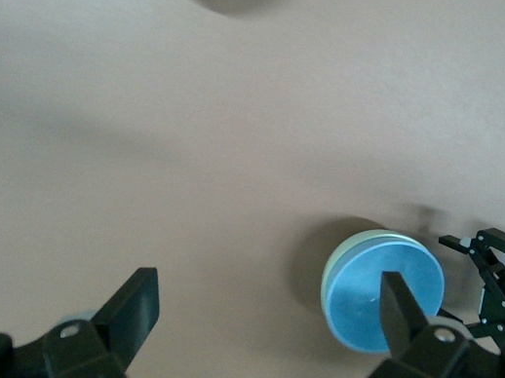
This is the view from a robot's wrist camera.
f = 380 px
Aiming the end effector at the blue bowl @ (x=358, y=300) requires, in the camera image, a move down.
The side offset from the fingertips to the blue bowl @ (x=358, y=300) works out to 85 millimeters right.
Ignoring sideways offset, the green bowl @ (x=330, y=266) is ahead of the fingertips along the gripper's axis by 235 millimeters.
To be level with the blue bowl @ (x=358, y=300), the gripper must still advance 264 millimeters.
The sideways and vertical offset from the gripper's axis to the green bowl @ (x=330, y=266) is 50 millimeters right and 86 millimeters down.
